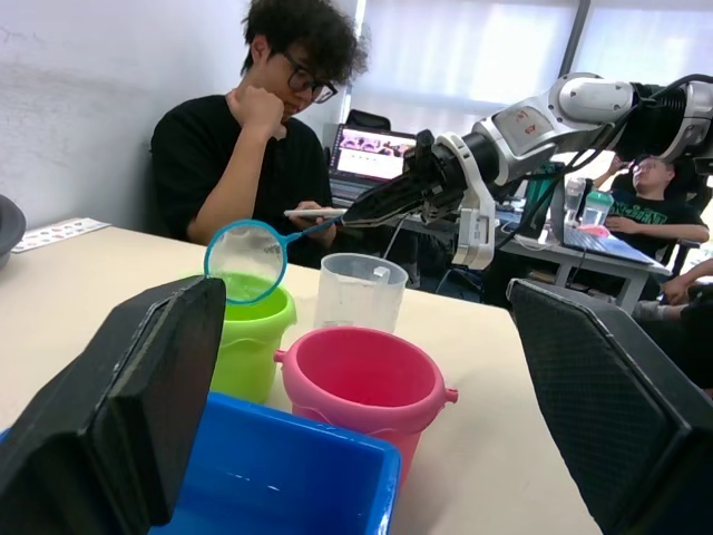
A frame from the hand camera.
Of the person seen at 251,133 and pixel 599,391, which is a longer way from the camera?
person seen at 251,133

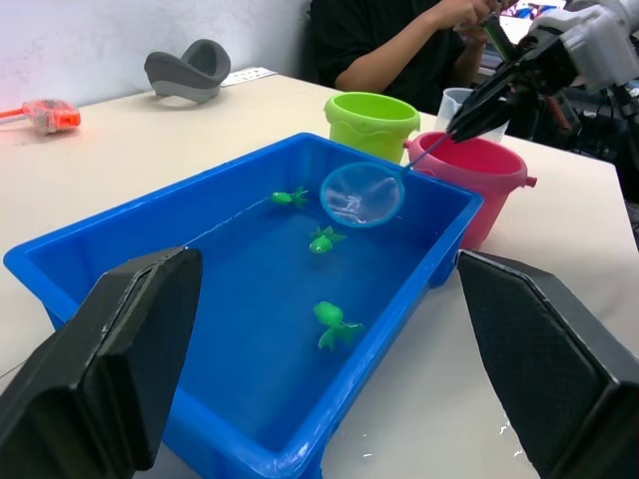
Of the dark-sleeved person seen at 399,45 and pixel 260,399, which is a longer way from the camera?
dark-sleeved person seen at 399,45

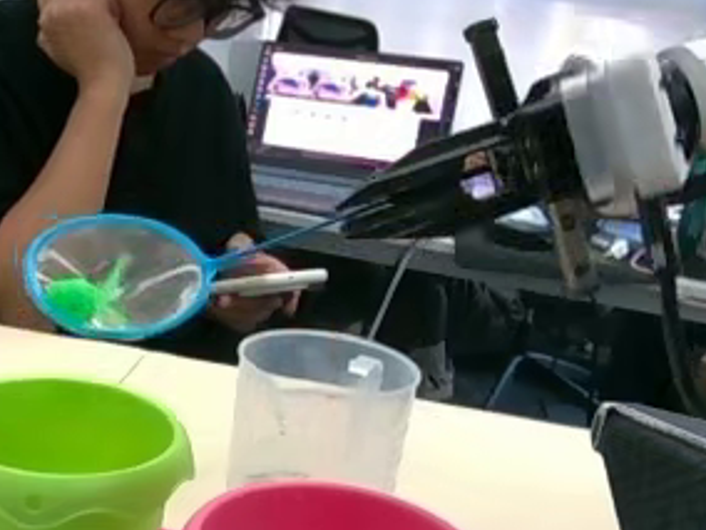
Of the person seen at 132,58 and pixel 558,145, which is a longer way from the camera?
person seen at 132,58

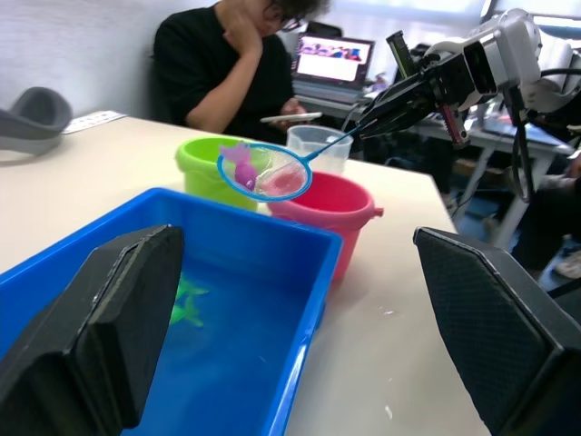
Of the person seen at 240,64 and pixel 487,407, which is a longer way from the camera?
person seen at 240,64

